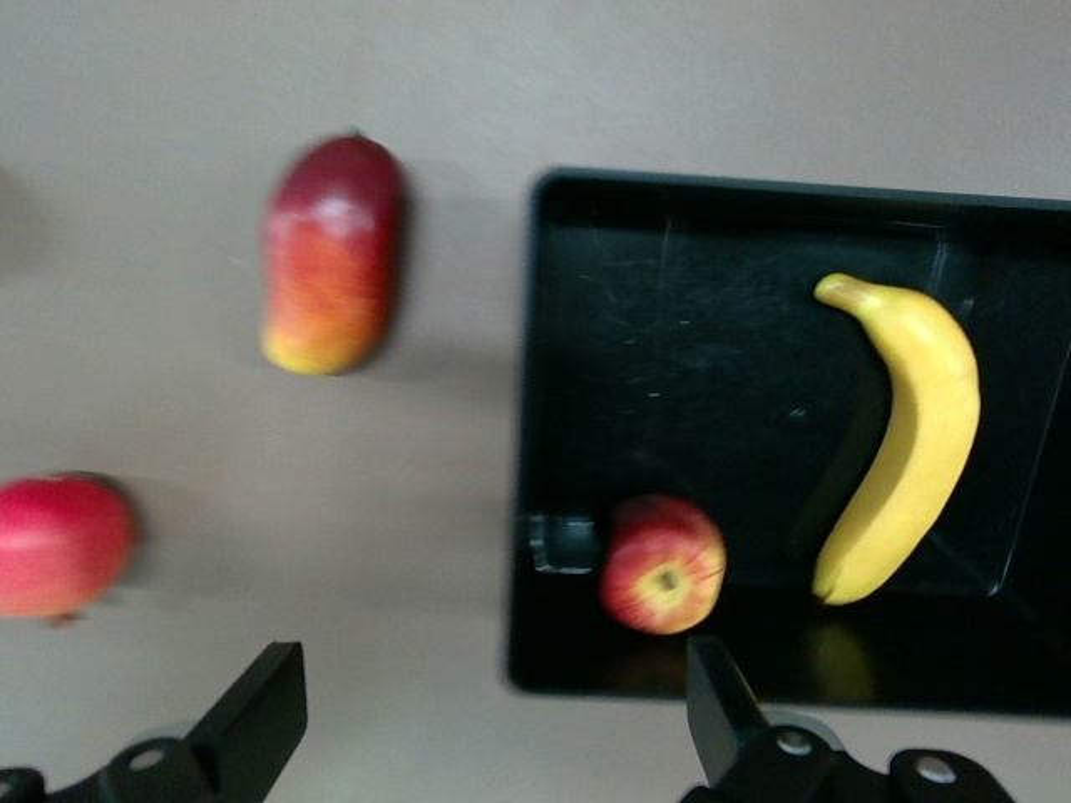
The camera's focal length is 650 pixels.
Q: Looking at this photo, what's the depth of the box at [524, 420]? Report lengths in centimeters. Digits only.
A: 28.5
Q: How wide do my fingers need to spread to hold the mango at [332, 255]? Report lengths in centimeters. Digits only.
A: 6.2
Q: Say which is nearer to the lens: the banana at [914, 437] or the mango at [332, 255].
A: mango
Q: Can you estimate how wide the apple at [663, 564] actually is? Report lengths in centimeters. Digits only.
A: 6.1
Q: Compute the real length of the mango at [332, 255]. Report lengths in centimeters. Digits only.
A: 11.3
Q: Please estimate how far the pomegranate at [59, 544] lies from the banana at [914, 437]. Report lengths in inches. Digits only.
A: 17.9
